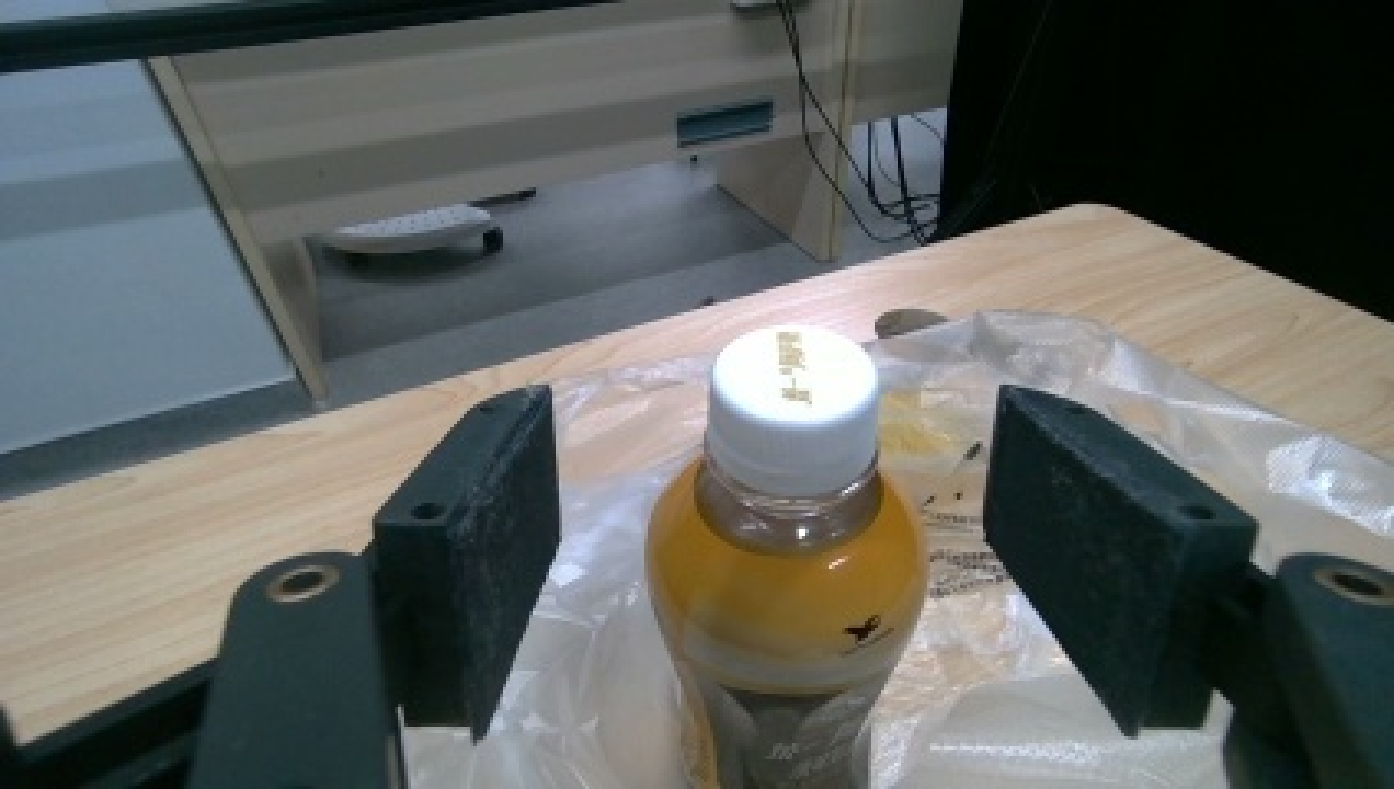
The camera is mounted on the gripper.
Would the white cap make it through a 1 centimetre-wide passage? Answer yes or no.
no
